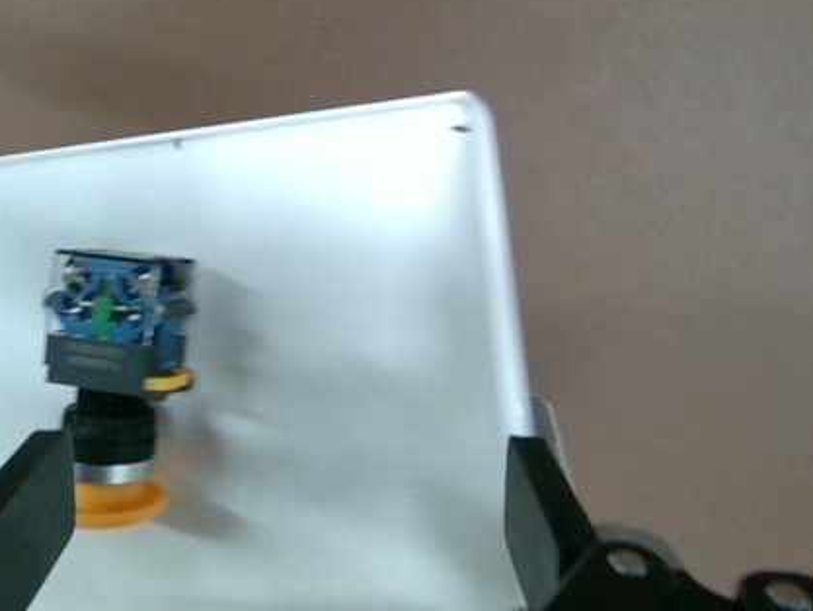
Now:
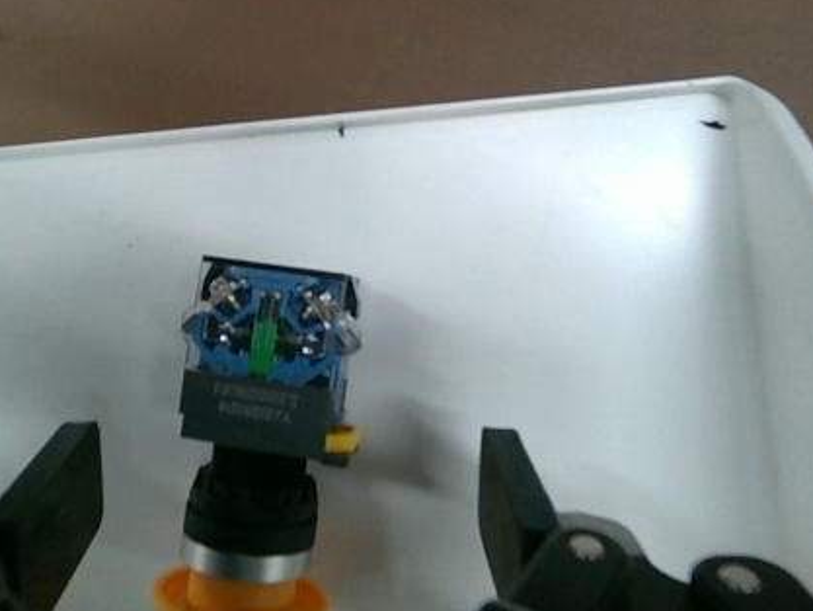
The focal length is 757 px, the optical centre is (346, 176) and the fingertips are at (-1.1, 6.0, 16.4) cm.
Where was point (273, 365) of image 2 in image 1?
[109, 328]
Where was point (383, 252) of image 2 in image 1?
[211, 237]
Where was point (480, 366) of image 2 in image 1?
[282, 323]
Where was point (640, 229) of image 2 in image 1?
[398, 215]
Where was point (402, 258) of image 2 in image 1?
[225, 242]
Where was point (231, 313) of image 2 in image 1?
[78, 291]
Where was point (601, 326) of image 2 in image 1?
[368, 292]
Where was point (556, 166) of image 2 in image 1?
[339, 166]
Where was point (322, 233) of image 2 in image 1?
[167, 223]
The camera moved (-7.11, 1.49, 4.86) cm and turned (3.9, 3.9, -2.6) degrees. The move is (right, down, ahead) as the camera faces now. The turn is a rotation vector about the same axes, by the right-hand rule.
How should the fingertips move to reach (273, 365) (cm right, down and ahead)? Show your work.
Same point in image 1: (109, 328)
Lens distortion: small
Corrected for the turn = (109, 328) rotated by (-3.9, -3.9, 2.6) degrees = (39, 374)
Shift in x = 39 - 273 = -234 px
Pixels from centre = 39 - 346 = -307 px
Depth = (focal length * move right - pixels from centre * move ahead) / shift = (757 * (-7.11) - (-307) * 4.86) / (-234) = (-5382.27 - (-1492.02)) / (-234) = -3890.25 / (-234) = 16.6 cm
Right of the camera = (x - centre x) * depth / focal length = (273 - 346) * 16.6 / 757 = -1.6 cm
Down from the camera = (y - centre y) * depth / focal length = (365 - 176) * 16.6 / 757 = 4.1 cm
Offset = (right, down, depth) - fingertips = (-1.6, 4.1, 16.6) - (-1.1, 6.0, 16.4) = (-0.5, -1.9, 0.2) cm
Is that point where the fingertips would close? maybe
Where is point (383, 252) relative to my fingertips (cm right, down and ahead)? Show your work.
Same point in image 1: (211, 237)
Lens distortion: small
Corrected for the turn = (211, 237) rotated by (-3.9, -3.9, 2.6) degrees = (152, 283)
Shift in x = 152 - 383 = -231 px
Pixels from centre = 152 - 346 = -194 px
Depth = (focal length * move right - pixels from centre * move ahead) / shift = (757 * (-7.11) - (-194) * 4.86) / (-231) = (-5382.27 - (-942.84)) / (-231) = -4439.43 / (-231) = 19.2 cm
Right of the camera = (x - centre x) * depth / focal length = (383 - 346) * 19.2 / 757 = 0.9 cm
Down from the camera = (y - centre y) * depth / focal length = (252 - 176) * 19.2 / 757 = 1.9 cm
Offset = (right, down, depth) - fingertips = (0.9, 1.9, 19.2) - (-1.1, 6.0, 16.4) = (2.0, -4.1, 2.8) cm
Is that point where the fingertips would close? no
